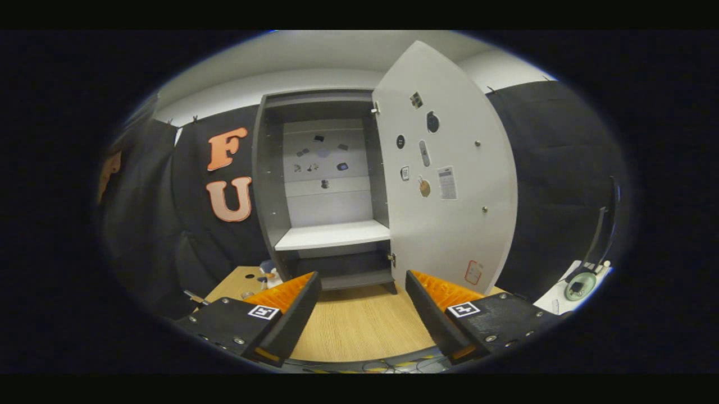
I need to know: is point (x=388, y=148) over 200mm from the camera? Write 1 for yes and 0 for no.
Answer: 1
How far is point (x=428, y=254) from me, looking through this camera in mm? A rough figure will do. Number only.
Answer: 324
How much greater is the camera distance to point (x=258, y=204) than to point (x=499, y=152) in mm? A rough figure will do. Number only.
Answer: 306
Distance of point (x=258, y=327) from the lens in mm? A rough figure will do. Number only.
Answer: 53
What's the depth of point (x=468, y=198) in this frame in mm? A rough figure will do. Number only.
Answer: 194
